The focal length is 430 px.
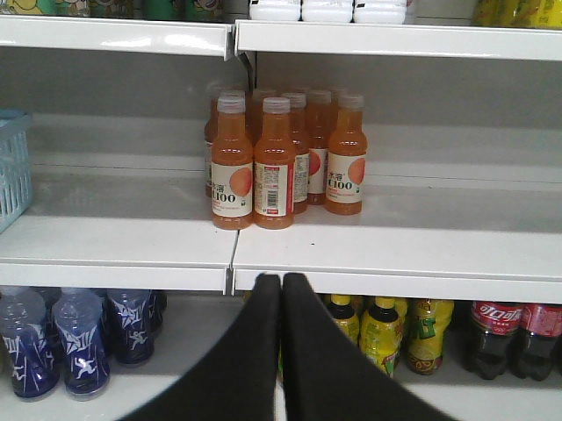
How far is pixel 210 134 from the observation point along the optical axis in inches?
29.44

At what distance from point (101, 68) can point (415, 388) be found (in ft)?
2.661

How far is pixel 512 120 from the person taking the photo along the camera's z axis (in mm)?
833

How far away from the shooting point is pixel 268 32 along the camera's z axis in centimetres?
45.2

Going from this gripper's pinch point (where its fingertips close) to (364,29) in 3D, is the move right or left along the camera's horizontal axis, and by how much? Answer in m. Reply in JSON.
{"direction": "right", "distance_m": 0.088}

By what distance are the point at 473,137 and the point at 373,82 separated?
0.225 meters

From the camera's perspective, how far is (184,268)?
567mm

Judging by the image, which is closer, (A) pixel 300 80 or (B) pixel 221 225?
(B) pixel 221 225

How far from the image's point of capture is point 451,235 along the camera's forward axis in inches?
26.57

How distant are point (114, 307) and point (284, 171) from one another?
383mm

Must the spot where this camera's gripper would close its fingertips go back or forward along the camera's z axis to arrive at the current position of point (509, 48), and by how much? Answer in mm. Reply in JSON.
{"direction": "forward", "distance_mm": 331}

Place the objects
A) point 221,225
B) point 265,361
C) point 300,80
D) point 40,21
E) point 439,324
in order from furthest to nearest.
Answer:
point 300,80 → point 439,324 → point 221,225 → point 40,21 → point 265,361

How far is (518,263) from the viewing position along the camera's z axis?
0.600m

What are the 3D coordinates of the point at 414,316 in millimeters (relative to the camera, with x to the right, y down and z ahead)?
(238, 209, 771)

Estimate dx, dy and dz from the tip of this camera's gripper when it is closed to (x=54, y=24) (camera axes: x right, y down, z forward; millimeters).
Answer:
(-231, -210, 329)

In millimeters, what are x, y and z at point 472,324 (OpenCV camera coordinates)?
(344, 225, 776)

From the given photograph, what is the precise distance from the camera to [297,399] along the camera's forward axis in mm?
71

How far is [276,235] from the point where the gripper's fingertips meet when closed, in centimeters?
53.5

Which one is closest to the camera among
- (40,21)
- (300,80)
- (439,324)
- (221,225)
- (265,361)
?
(265,361)

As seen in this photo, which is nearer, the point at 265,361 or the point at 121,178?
the point at 265,361

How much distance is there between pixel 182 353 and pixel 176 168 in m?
0.359

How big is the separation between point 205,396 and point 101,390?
2.590 ft

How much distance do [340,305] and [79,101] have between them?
2.005 ft

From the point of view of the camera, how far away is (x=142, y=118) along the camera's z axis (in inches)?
33.19

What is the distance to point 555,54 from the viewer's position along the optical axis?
453 millimetres

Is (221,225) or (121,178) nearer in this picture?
(221,225)

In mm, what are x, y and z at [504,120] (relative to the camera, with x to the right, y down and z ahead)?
(430, -149, 834)
